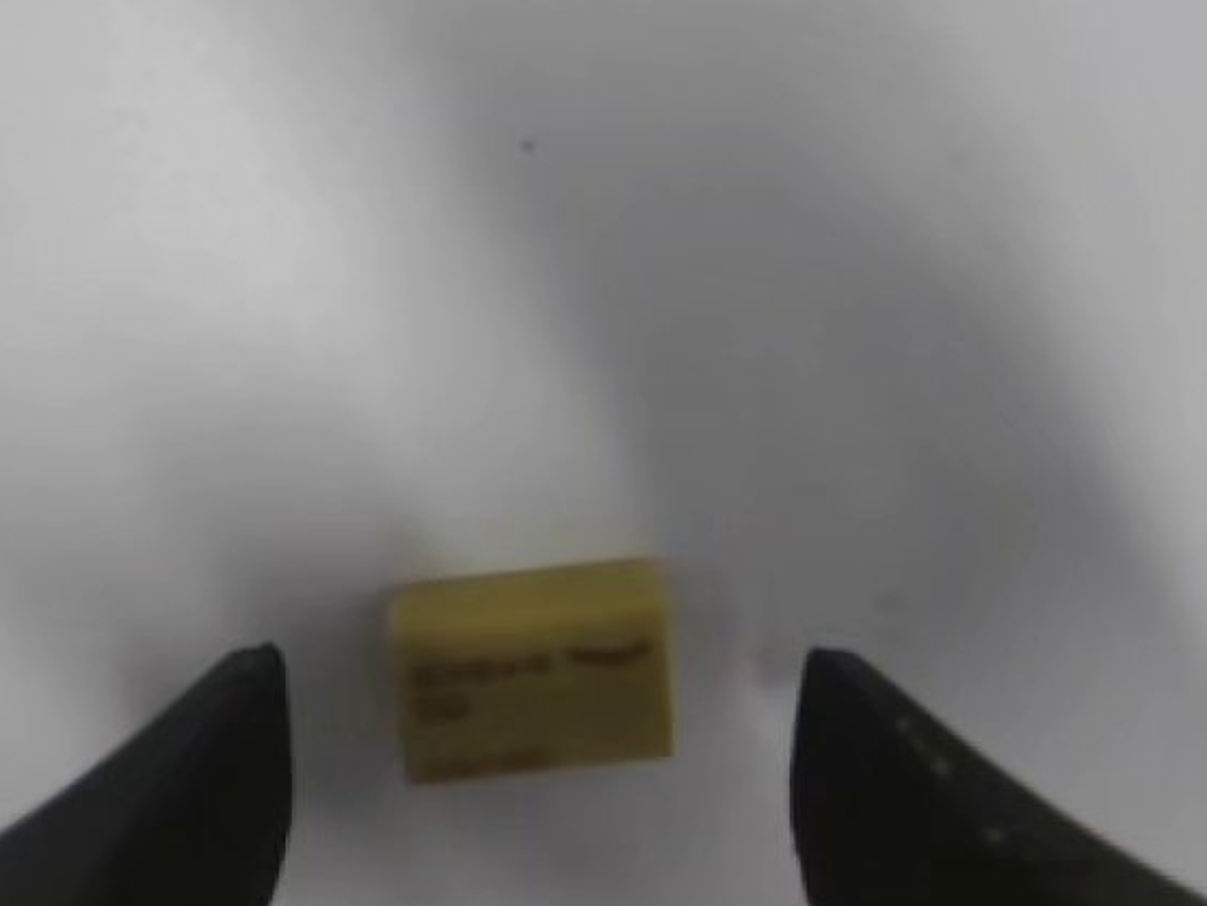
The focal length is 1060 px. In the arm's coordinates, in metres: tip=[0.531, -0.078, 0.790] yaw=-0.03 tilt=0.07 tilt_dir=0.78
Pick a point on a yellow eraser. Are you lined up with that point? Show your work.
Yellow eraser: at (537, 669)
Where the gripper would land: (536, 736)
Offset right in the image: about 0.000 m
Offset up in the image: about 0.009 m
Image right, in the arm's axes = (cos(yaw), sin(yaw)) = (cos(-0.03), sin(-0.03)) = (1.000, -0.030)
Image up, in the arm's axes = (-sin(yaw), cos(yaw)) = (0.030, 1.000)
Move = offset right * image right + offset up * image up = 0.000 * (1.000, -0.030) + 0.009 * (0.030, 1.000) = (0.000, 0.009) m
Goal = tip + move = (0.531, -0.078) + (0.000, 0.009) = (0.531, -0.069) m
Length of the move = sqrt(0.000^2 + 0.009^2) = 0.009 m
Lined up (within 0.02 m)? 0.009 < 0.02, so yes
